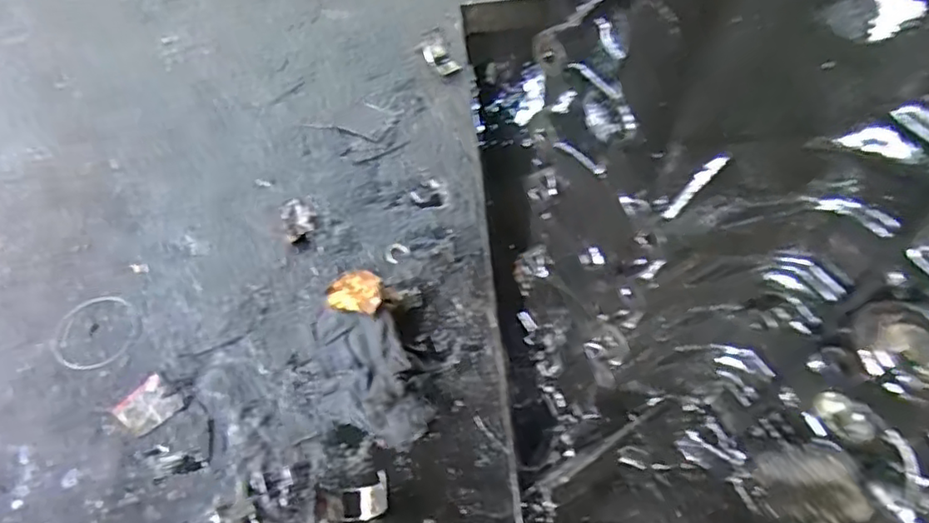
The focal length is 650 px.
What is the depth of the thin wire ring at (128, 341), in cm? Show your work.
Edge pixels: (55, 332), (140, 332)
Physical span ~ 8.2 cm
Apparent span = 140 - 55 = 85 px
Distance = focal length * physical span / apparent span = 650 * 8.2 / 85 = 62.7 cm
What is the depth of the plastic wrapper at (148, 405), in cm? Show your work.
Edge pixels: (123, 426), (168, 387)
Physical span ~ 5.4 cm
Apparent span = sqrt((168 - 123)**2 + (426 - 387)**2) = 60 px
Distance = focal length * physical span / apparent span = 650 * 5.4 / 60 = 58.5 cm
